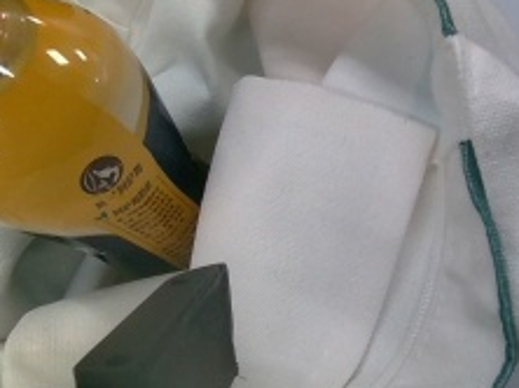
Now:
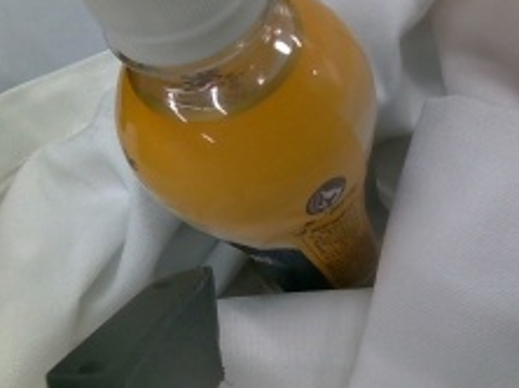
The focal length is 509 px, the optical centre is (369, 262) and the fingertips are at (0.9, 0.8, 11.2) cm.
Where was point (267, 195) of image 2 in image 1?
[38, 179]
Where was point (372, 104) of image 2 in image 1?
[138, 88]
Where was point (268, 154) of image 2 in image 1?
[24, 141]
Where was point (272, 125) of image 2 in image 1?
[18, 112]
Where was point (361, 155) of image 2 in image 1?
[131, 135]
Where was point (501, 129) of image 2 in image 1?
[281, 100]
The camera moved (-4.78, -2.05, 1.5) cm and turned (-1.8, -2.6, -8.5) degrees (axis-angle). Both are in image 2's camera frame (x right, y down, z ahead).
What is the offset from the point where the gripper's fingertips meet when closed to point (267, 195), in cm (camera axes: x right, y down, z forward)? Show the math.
Same point in image 1: (38, 179)
Lens distortion: small
With the camera's turn undone = (38, 179) rotated by (1.8, 2.6, 8.5) degrees = (84, 120)
Disparity in x = 84 - 267 = -183 px
Pixels from centre = 84 - 369 = -285 px
Depth = (focal length * move right - pixels from centre * move ahead) / disparity = (509 * (-4.78) - (-285) * 1.5) / (-183) = (-2433.02 - (-427.5)) / (-183) = -2005.52 / (-183) = 11.0 cm
Right of the camera = (x - centre x) * depth / focal length = (267 - 369) * 11.0 / 509 = -2.2 cm
Down from the camera = (y - centre y) * depth / focal length = (195 - 262) * 11.0 / 509 = -1.4 cm
Offset = (right, down, depth) - fingertips = (-2.2, -1.4, 11.0) - (0.9, 0.8, 11.2) = (-3.1, -2.2, -0.2) cm
Between the fingers? no
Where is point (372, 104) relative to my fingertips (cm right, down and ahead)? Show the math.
Same point in image 1: (138, 88)
Lens distortion: small
With the camera's turn undone = (138, 88) rotated by (1.8, 2.6, 8.5) degrees = (192, 43)
Disparity in x = 192 - 372 = -180 px
Pixels from centre = 192 - 369 = -177 px
Depth = (focal length * move right - pixels from centre * move ahead) / disparity = (509 * (-4.78) - (-177) * 1.5) / (-180) = (-2433.02 - (-265.5)) / (-180) = -2167.52 / (-180) = 12.0 cm
Right of the camera = (x - centre x) * depth / focal length = (372 - 369) * 12.0 / 509 = 0.1 cm
Down from the camera = (y - centre y) * depth / focal length = (104 - 262) * 12.0 / 509 = -3.7 cm
Offset = (right, down, depth) - fingertips = (0.1, -3.7, 12.0) - (0.9, 0.8, 11.2) = (-0.8, -4.5, 0.8) cm
Between the fingers? no
